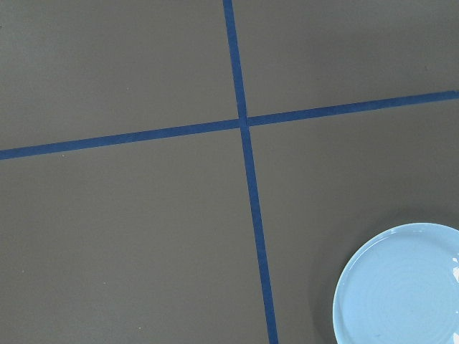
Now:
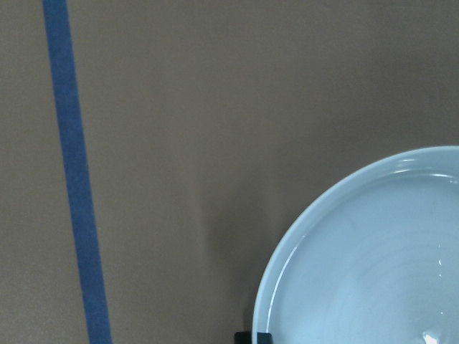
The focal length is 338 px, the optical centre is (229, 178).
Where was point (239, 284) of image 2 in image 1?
[317, 288]
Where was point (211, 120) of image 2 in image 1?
[302, 215]
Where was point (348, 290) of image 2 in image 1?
[368, 290]
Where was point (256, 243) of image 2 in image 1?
[324, 269]
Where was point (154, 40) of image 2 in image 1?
[277, 183]
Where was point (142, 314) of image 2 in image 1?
[275, 301]
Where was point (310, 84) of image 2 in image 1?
[346, 197]
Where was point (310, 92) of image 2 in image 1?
[345, 200]
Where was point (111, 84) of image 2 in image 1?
[260, 202]
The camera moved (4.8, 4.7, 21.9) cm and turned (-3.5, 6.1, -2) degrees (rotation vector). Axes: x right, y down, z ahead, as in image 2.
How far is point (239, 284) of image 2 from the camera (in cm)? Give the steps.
In image 1: (317, 288)
Lens distortion: small
Without the rotation = (317, 288) rotated by (3.5, -6.1, 2) degrees = (275, 266)
Disparity in x = 275 − 239 = 36 px
Pixels from centre = 275 − 229 = 46 px
Depth = (focal length × move right − pixels from centre × move ahead) / disparity = (338 × 4.8 − 46 × 21.9) / 36 = (1622.4 − 1007.4) / 36 = 615 / 36 = 17.1 cm
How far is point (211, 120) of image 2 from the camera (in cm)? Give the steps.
In image 1: (302, 215)
Lens distortion: small
Without the rotation = (302, 215) rotated by (3.5, -6.1, 2) degrees = (264, 196)
Disparity in y = 196 − 120 = 76 px
Pixels from centre = 196 − 178 = 18 px
Depth = (focal length × move down − pixels from centre × move ahead) / disparity = (338 × 4.7 − 18 × 21.9) / 76 = (1588.6 − 394.2) / 76 = 1194.4 / 76 = 15.7 cm
